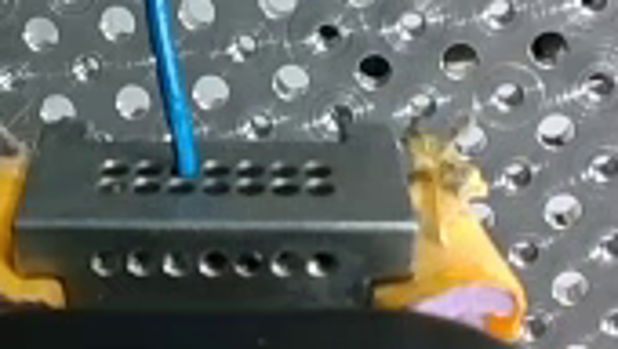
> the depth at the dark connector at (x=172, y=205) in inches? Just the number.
4.8
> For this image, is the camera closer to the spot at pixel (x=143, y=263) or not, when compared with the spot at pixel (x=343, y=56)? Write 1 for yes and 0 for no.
1
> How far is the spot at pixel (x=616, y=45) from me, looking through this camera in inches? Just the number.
10.1
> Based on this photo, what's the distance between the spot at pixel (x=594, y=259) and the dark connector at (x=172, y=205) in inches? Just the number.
6.9
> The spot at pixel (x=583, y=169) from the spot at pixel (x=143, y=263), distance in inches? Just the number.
6.7
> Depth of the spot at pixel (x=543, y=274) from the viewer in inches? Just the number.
10.8
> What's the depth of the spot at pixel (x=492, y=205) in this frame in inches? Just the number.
10.7
